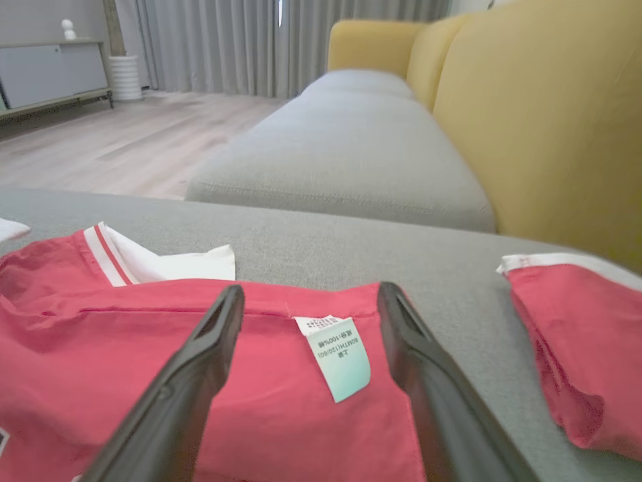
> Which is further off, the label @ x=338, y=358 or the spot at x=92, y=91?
The spot at x=92, y=91
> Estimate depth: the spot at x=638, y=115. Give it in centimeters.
39.4 centimeters
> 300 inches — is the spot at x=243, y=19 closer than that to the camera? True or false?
True
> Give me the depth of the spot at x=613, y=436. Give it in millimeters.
148 millimeters
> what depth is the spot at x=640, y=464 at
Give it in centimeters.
16.1 centimeters
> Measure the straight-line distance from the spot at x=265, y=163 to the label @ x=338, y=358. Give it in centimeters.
49.9 centimeters
